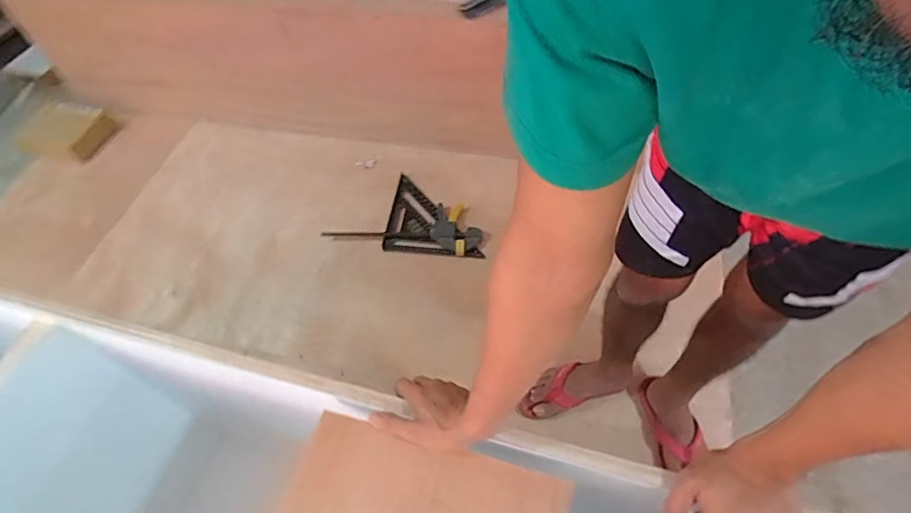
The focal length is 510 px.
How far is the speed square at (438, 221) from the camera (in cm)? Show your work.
Opposite edges: (383, 233), (483, 233)
Physical size: about 30.8 cm
Size in pixels = 483 - 383 = 100 px
Distance from the camera = focal length * physical size / size in pixels = 510 * 30.8 / 100 = 157.1 cm
